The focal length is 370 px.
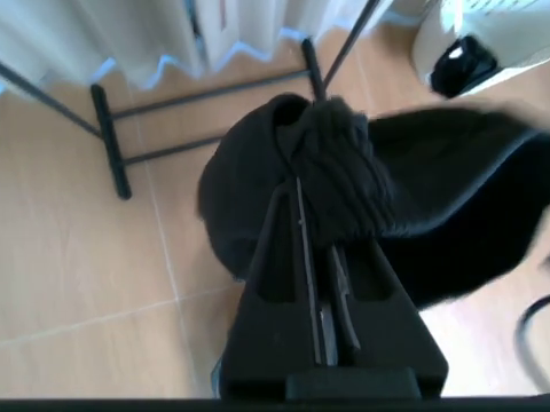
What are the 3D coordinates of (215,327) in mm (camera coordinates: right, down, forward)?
(-206, 424, 1305)

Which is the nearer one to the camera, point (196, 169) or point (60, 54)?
point (60, 54)

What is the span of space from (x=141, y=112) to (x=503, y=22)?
4.408ft

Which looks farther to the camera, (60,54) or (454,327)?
(454,327)

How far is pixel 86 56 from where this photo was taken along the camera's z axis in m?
1.16

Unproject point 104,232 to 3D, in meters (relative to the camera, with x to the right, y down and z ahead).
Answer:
(-0.582, 0.091, 1.286)

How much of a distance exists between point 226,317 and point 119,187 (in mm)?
577

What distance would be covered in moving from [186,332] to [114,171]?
60.5 centimetres

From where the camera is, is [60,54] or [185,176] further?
[185,176]

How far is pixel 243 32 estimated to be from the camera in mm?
1257

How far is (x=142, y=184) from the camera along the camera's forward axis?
1.31 m

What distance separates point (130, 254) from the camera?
4.232ft

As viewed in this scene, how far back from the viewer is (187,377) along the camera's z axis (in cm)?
128.5

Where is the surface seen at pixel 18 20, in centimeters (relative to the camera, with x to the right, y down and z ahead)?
(-61.7, -44.9, 90.4)

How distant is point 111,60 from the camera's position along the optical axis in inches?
49.40

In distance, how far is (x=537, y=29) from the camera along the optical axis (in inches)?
48.70

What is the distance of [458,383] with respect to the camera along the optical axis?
4.453 feet

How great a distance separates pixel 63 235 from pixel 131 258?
237mm

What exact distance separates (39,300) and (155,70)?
87.3 cm

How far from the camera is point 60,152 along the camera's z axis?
1288 millimetres

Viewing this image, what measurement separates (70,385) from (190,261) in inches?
22.12
